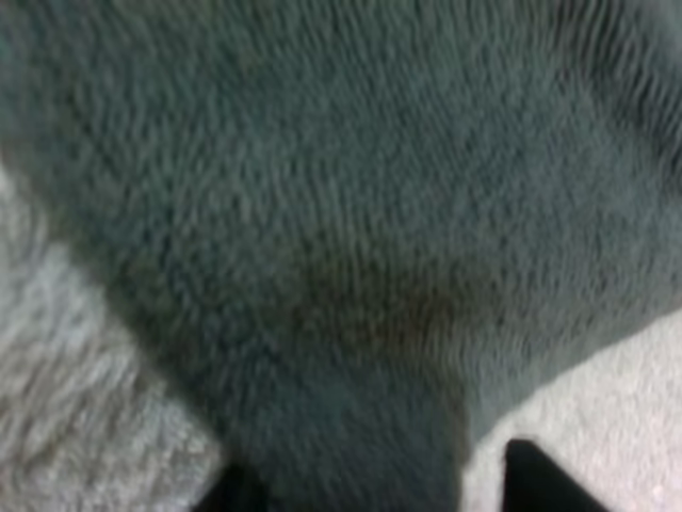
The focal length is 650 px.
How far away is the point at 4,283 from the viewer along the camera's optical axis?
7.8 cm

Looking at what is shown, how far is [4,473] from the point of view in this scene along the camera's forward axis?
0.085m

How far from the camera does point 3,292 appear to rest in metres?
0.078

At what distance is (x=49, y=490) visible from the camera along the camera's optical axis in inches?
3.53

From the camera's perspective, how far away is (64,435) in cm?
8.6

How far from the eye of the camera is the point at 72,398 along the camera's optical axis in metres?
0.083

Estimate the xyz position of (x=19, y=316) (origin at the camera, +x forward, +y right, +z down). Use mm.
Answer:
(79, -40, 6)

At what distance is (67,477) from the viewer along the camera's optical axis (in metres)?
0.090

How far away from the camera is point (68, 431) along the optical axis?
8.6 centimetres

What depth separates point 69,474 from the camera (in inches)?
3.53

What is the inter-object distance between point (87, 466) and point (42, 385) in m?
0.014

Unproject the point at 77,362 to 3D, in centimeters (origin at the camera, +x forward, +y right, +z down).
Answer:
(8.2, -3.5, 1.2)

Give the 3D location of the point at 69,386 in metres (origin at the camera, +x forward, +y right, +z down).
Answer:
(0.083, -0.036, 0.015)
